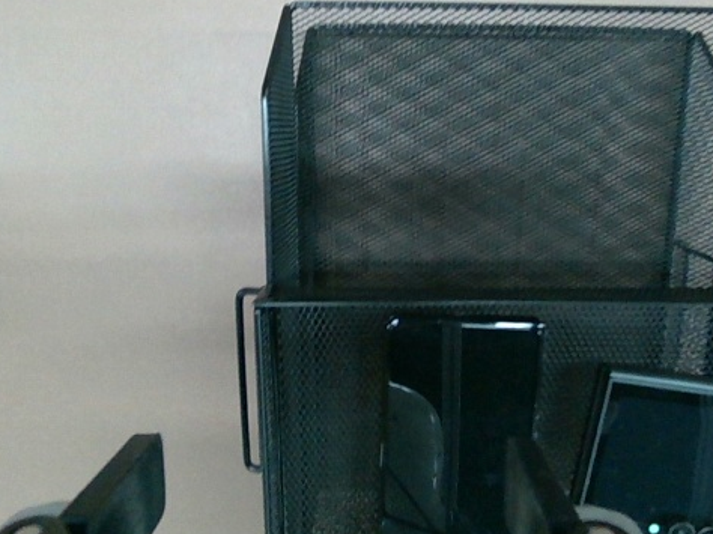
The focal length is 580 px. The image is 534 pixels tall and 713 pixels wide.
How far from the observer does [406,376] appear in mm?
263

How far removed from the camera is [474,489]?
0.895 ft

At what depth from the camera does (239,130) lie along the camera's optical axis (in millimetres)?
377

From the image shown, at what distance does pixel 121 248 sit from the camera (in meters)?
0.397

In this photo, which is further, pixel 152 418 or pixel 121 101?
pixel 152 418

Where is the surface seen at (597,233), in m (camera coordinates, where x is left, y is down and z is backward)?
(-0.160, -0.022, -0.379)

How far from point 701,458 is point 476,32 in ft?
0.869

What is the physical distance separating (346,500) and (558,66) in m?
0.287

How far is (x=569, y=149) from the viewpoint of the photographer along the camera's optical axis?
36.8 centimetres

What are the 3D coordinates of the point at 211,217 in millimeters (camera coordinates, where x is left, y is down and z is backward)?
(96, -33, -390)

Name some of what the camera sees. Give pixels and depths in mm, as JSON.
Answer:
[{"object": "longer black phone", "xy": [473, 433], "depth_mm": 267}, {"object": "squarish black phone", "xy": [668, 453], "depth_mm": 262}]

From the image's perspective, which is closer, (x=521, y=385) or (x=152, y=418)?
(x=521, y=385)

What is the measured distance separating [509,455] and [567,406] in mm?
149

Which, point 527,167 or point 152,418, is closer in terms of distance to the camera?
point 527,167

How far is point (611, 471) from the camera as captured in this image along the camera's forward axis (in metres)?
0.266

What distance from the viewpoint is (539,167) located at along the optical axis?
37.1 centimetres

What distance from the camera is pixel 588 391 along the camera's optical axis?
0.274m

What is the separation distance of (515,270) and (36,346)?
0.334m
